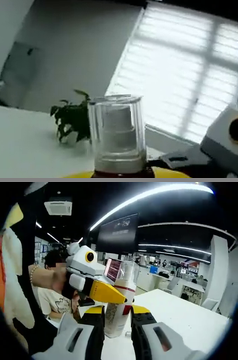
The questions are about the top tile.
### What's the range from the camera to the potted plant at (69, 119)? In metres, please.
around 1.106 metres

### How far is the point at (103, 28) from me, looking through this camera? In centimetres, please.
around 300.2 centimetres

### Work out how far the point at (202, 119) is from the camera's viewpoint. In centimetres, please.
around 232.6 centimetres

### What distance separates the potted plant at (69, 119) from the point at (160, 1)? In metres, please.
around 2.486 metres

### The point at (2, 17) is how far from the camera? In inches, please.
around 96.2 inches

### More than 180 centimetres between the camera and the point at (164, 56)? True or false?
true

